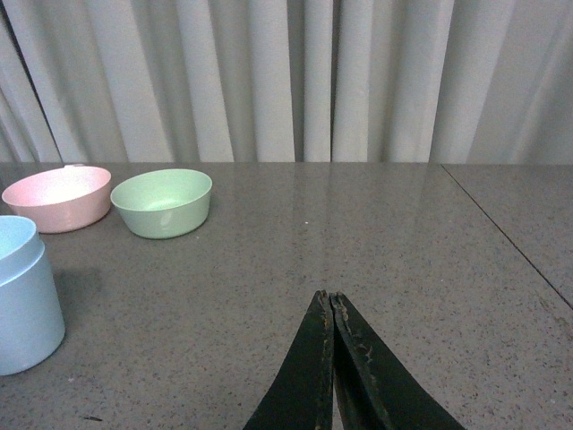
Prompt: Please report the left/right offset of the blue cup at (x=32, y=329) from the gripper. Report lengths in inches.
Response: The sideways correction needed to align the end effector with the blue cup at (x=32, y=329) is 7.4 in left.

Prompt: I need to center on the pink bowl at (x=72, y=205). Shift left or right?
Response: The side of the gripper that the pink bowl at (x=72, y=205) is on is the left.

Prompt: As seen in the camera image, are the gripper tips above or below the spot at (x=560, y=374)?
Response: In the camera image, the gripper tips are above the spot at (x=560, y=374).

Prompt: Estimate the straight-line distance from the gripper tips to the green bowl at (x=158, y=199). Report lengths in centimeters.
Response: From the fingertips, the distance to the green bowl at (x=158, y=199) comes to 42.6 cm.

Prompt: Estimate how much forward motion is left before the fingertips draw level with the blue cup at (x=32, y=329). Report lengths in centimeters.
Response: The along-axis distance from the fingertips to the blue cup at (x=32, y=329) works out to 10.0 cm.

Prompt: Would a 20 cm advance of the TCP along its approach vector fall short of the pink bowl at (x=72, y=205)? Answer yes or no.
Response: Yes.

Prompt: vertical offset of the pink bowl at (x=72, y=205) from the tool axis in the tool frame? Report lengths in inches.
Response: For the arm to point straight at the pink bowl at (x=72, y=205), its up/down shift in the tool frame is 4.8 in down.

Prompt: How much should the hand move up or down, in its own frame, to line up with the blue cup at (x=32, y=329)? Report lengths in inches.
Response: For the arm to point straight at the blue cup at (x=32, y=329), its up/down shift in the gripper's frame is 4.8 in down.

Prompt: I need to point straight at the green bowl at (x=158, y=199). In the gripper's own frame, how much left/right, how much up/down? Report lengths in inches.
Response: The in-plane displacement from the gripper axis to the green bowl at (x=158, y=199) amounts to 7.2 in left and 5.8 in down.

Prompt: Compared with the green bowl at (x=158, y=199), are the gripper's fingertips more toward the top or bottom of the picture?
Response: The gripper's fingertips are closer to the bottom edge than the green bowl at (x=158, y=199).

